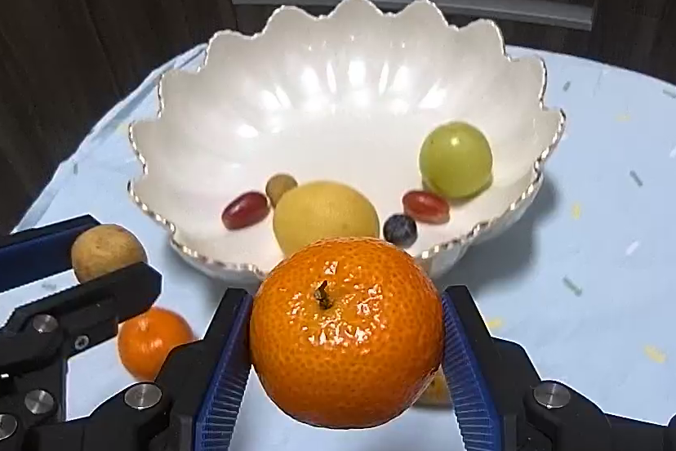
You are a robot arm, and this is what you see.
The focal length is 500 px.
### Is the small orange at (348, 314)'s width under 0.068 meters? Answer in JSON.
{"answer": true}

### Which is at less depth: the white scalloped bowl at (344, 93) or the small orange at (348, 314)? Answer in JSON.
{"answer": "small orange"}

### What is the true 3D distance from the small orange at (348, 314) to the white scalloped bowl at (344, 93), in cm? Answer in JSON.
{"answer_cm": 33.5}

